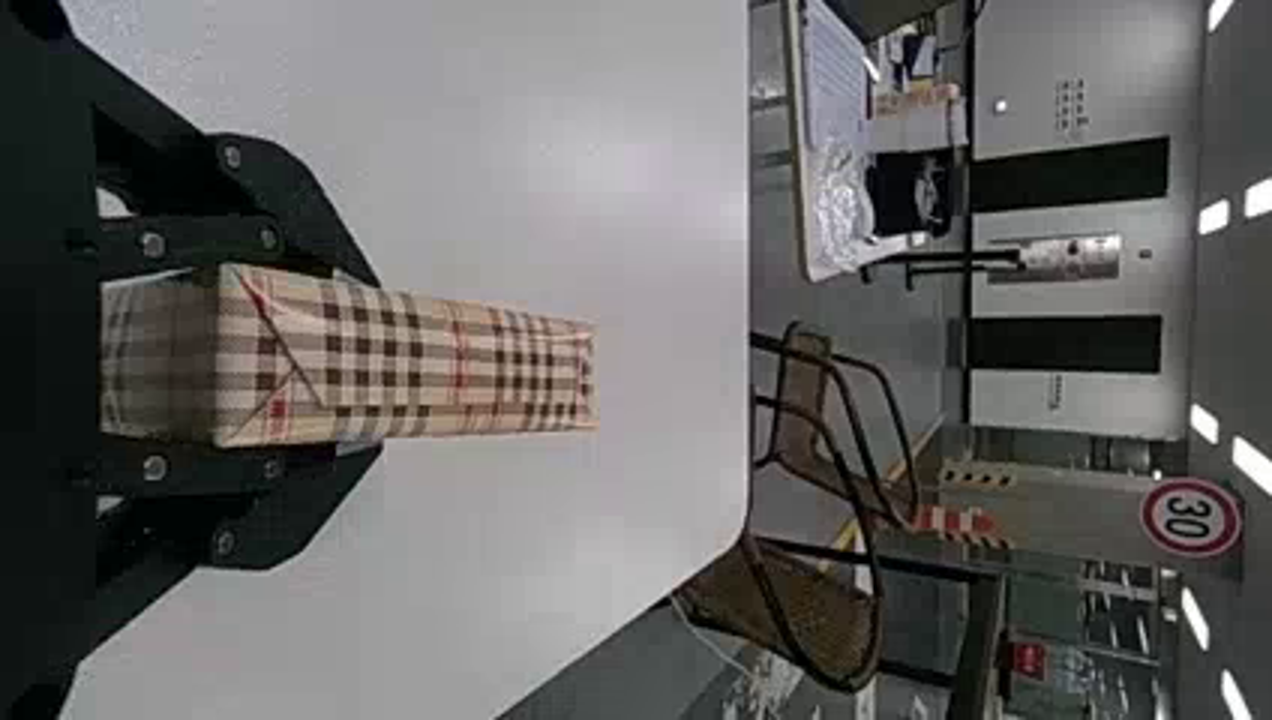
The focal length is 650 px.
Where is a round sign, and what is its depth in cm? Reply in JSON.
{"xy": [1189, 511], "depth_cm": 372.7}
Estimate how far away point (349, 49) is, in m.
0.248
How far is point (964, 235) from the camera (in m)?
9.295
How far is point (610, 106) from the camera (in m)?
0.394
